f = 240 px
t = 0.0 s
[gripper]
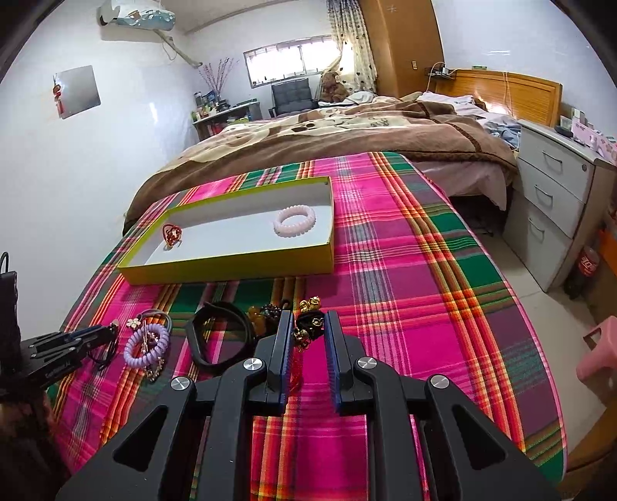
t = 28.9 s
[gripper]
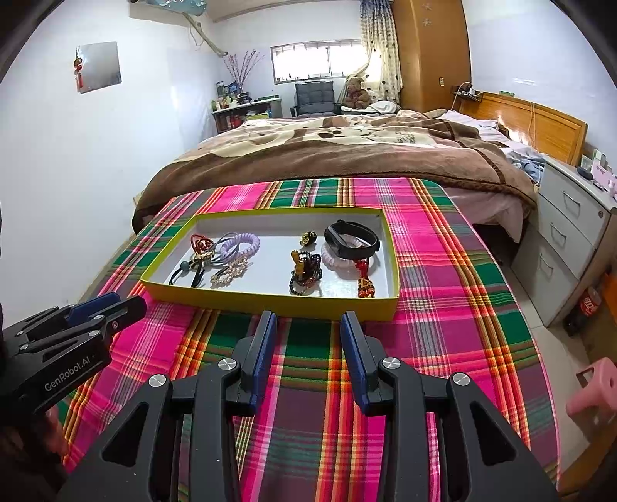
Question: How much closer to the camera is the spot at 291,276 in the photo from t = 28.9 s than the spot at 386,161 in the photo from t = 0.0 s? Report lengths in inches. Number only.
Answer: 5.6

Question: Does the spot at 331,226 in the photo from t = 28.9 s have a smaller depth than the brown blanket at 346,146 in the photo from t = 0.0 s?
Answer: yes

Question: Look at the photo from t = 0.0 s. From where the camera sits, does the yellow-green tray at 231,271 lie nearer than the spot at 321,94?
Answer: yes

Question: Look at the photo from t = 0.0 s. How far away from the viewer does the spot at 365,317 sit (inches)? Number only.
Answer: 6.7

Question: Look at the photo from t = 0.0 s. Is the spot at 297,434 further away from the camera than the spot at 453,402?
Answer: yes

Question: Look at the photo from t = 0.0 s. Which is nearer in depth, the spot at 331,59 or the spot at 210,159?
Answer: spot at 210,159

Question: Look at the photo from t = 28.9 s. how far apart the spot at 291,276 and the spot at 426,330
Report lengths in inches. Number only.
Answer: 5.9

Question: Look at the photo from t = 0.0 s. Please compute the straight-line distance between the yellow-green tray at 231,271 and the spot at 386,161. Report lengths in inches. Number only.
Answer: 13.5

